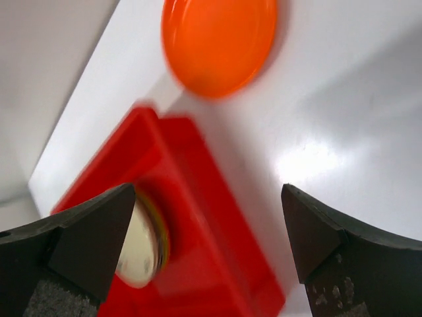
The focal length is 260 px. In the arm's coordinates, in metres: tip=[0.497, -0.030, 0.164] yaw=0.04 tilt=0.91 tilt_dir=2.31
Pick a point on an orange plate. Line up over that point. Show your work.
Orange plate: at (221, 40)
Where the gripper would land: (303, 151)
Error right in the image ≈ -0.097 m
Error up in the image ≈ 0.115 m
Image right, in the arm's axes = (cos(yaw), sin(yaw)) = (cos(0.04), sin(0.04)) = (0.999, 0.040)
Image up, in the arm's axes = (-sin(yaw), cos(yaw)) = (-0.040, 0.999)
Move = error right * image right + error up * image up = -0.097 * (0.999, 0.040) + 0.115 * (-0.040, 0.999) = (-0.102, 0.111) m
Target = tip + move = (0.497, -0.030) + (-0.102, 0.111) = (0.395, 0.081) m
Distance to move = sqrt((-0.102)^2 + 0.111^2) = 0.151 m
Lined up to begin with (within 0.02 m)? 0.151 >= 0.02, so no
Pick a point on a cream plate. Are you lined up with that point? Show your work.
Cream plate: at (142, 245)
Where the gripper would land: (303, 151)
Error right in the image ≈ -0.208 m
Error up in the image ≈ -0.158 m
Image right, in the arm's axes = (cos(yaw), sin(yaw)) = (cos(0.04), sin(0.04)) = (0.999, 0.040)
Image up, in the arm's axes = (-sin(yaw), cos(yaw)) = (-0.040, 0.999)
Move = error right * image right + error up * image up = -0.208 * (0.999, 0.040) + (-0.158) * (-0.040, 0.999) = (-0.201, -0.166) m
Target = tip + move = (0.497, -0.030) + (-0.201, -0.166) = (0.296, -0.196) m
Distance to move = sqrt((-0.201)^2 + (-0.166)^2) = 0.261 m
Lined up (within 0.02 m)? 0.261 >= 0.02, so no
